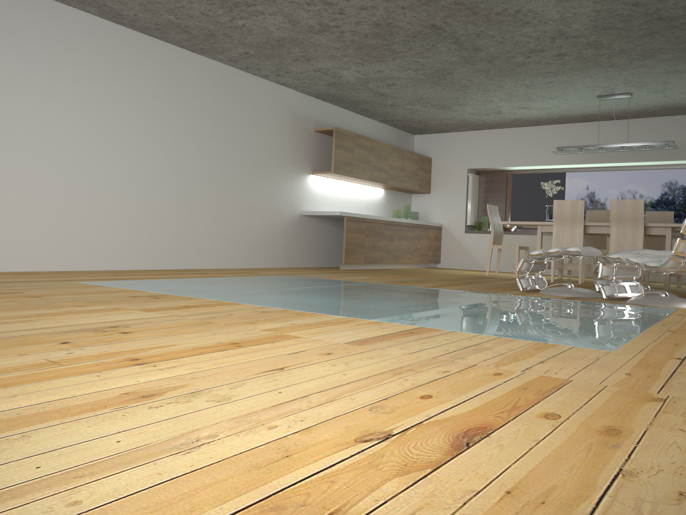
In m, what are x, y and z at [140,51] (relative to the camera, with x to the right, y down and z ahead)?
(-2.09, -1.94, 6.14)

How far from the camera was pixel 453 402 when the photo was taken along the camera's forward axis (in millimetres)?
1441

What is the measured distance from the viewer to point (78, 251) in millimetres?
5639

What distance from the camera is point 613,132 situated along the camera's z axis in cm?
917

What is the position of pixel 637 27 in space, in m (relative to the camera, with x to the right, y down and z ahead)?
(2.68, -1.93, 5.40)

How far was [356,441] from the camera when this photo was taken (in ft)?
3.68

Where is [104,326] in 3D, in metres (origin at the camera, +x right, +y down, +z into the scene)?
(-0.94, 0.35, 2.36)

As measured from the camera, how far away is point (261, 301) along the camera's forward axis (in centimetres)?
358

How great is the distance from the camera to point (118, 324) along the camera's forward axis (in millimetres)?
2423

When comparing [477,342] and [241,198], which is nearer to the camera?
[477,342]

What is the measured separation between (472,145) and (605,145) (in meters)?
2.97

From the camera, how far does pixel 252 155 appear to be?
7.56 m

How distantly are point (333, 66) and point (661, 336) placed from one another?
515 cm

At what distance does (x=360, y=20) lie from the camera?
5.53 meters

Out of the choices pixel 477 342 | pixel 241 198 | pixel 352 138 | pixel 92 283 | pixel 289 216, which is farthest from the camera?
pixel 352 138

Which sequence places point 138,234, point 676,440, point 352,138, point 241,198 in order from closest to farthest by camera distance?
point 676,440
point 138,234
point 241,198
point 352,138

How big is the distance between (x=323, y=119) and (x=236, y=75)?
1.83 meters

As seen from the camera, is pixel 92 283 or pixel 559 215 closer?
pixel 92 283

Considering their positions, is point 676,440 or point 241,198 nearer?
point 676,440

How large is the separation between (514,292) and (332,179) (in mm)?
4337

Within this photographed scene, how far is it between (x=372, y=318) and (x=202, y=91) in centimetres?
474

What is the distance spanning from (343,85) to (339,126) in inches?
51.3

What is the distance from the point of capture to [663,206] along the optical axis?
914 cm
